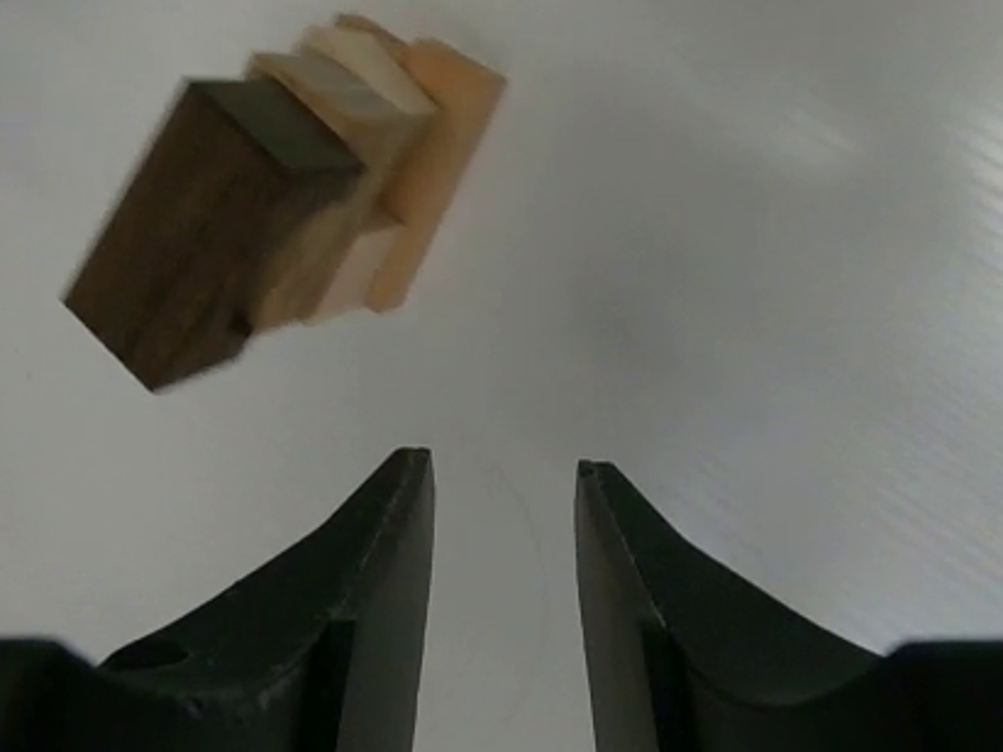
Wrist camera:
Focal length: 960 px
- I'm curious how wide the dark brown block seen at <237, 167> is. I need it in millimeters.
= 32
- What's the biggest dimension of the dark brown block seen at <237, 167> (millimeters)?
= 65
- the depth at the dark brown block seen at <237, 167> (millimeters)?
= 181
